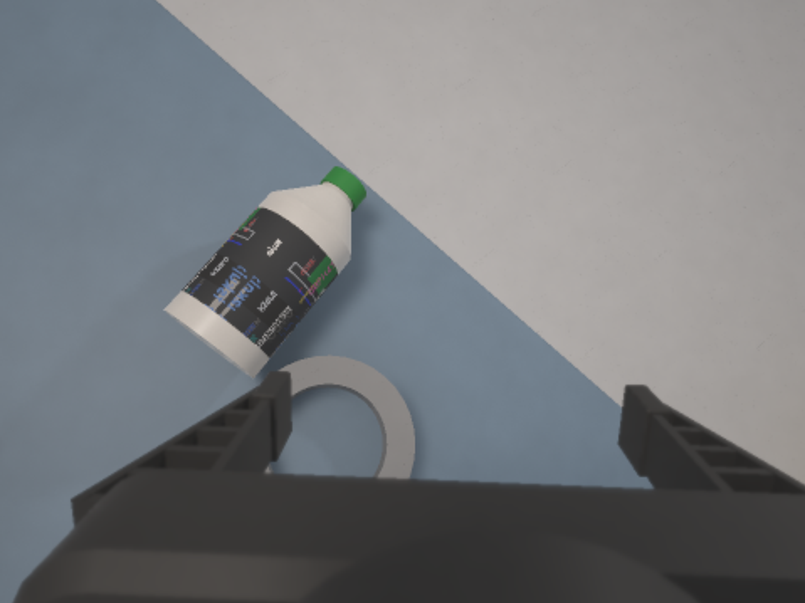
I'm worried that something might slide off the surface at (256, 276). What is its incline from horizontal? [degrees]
Approximately 4 deg.
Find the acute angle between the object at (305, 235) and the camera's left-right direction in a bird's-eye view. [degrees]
Approximately 54 deg.
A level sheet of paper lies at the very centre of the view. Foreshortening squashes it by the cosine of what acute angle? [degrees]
Approximately 16 deg.
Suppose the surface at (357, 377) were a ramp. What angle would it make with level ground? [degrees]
Approximately 0 deg.
